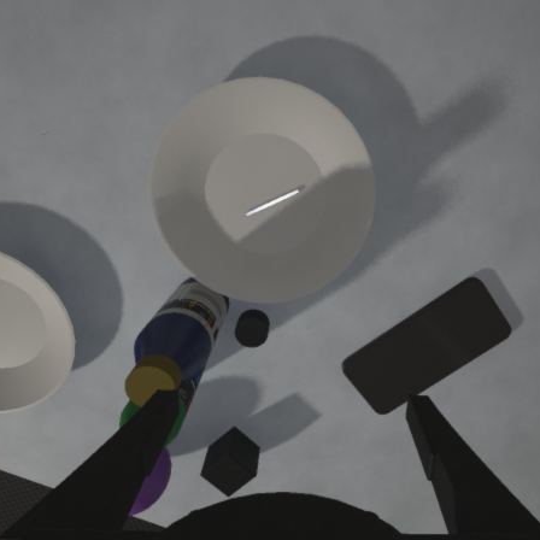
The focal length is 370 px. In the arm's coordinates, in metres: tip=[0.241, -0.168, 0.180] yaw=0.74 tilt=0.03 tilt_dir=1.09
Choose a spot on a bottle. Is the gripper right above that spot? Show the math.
Bottle: at (176, 340)
Going straight down, the gripper lands at: (295, 253)
Offset right in the image ≈ -0.078 m
Offset up in the image ≈ -0.035 m
Image right, in the arm's axes = (cos(yaw), sin(yaw)) = (cos(0.74), sin(0.74)) = (0.738, 0.674)
Image up, in the arm's axes = (-sin(yaw), cos(yaw)) = (-0.674, 0.738)
Move = offset right × image right + offset up × image up = -0.078 × (0.738, 0.674) + (-0.035) × (-0.674, 0.738) = (-0.034, -0.078) m
Target = tip + move = (0.241, -0.168) + (-0.034, -0.078) = (0.207, -0.246) m
Distance to move = √((-0.034)² + (-0.078)²) = 0.085 m
Lined up (within 0.02 m)? 0.085 ≥ 0.02, so no
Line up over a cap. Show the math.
Cap: at (252, 328)
Going straight down, the gripper lands at: (295, 253)
Offset right in the image ≈ -0.037 m
Offset up in the image ≈ -0.069 m
Image right, in the arm's axes = (cos(yaw), sin(yaw)) = (cos(0.74), sin(0.74)) = (0.738, 0.674)
Image up, in the arm's axes = (-sin(yaw), cos(yaw)) = (-0.674, 0.738)
Move = offset right × image right + offset up × image up = -0.037 × (0.738, 0.674) + (-0.069) × (-0.674, 0.738) = (0.019, -0.076) m
Target = tip + move = (0.241, -0.168) + (0.019, -0.076) = (0.260, -0.244) m
Distance to move = √(0.019² + (-0.076)²) = 0.078 m
Lined up already (within 0.02 m)? 0.078 ≥ 0.02, so no
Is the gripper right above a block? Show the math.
Block: at (230, 462)
Going straight down, the gripper lands at: (295, 253)
Offset right in the image ≈ -0.055 m
Offset up in the image ≈ -0.199 m
Image right, in the arm's axes = (cos(yaw), sin(yaw)) = (cos(0.74), sin(0.74)) = (0.738, 0.674)
Image up, in the arm's axes = (-sin(yaw), cos(yaw)) = (-0.674, 0.738)
Move = offset right × image right + offset up × image up = -0.055 × (0.738, 0.674) + (-0.199) × (-0.674, 0.738) = (0.094, -0.184) m
Target = tip + move = (0.241, -0.168) + (0.094, -0.184) = (0.335, -0.352) m
Distance to move = √(0.094² + (-0.184)²) = 0.207 m
Lined up (within 0.02 m)? 0.207 ≥ 0.02, so no
